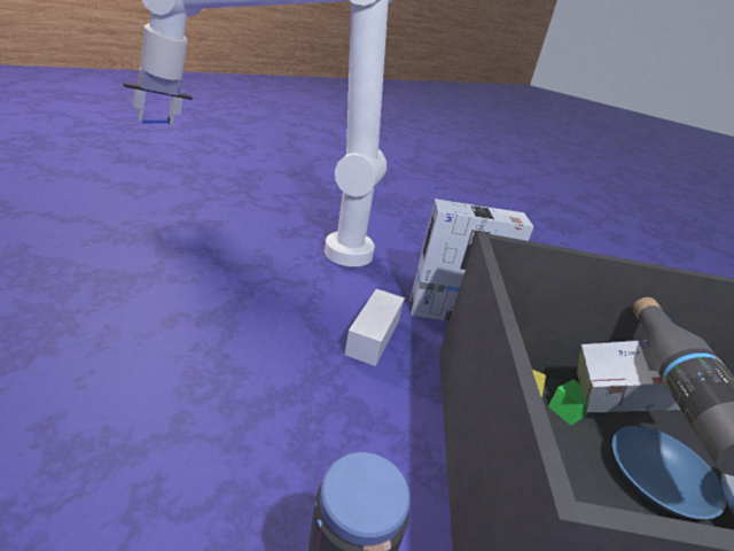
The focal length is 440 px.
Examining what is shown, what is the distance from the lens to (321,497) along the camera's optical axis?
32.4 centimetres

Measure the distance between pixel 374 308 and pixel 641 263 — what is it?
1.255 ft

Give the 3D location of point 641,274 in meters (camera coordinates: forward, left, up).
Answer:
(0.595, -0.371, 0.001)

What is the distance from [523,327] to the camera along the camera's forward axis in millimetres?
656

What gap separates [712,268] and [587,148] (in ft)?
4.387

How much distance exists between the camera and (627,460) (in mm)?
575

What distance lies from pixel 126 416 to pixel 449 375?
41.0 centimetres

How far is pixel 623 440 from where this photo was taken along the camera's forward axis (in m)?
0.588

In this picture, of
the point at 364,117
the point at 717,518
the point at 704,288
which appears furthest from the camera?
the point at 364,117

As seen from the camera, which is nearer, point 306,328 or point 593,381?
point 593,381

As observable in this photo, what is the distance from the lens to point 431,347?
0.724m

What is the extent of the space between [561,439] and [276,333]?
1.429 ft

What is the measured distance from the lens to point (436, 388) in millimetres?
644

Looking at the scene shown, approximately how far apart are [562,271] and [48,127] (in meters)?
1.492

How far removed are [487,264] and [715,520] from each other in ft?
1.337

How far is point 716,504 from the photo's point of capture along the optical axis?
518 mm

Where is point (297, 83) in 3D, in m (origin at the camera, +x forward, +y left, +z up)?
(2.676, 0.421, 1.166)

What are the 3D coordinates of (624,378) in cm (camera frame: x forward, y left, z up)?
(54.9, -32.0, -12.8)

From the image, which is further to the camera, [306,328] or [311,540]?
[306,328]

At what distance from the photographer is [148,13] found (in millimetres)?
2185

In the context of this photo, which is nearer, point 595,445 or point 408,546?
point 408,546

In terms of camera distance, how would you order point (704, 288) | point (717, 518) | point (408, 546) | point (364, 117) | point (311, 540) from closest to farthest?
point (311, 540), point (408, 546), point (717, 518), point (704, 288), point (364, 117)

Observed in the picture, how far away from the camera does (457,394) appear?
549 mm
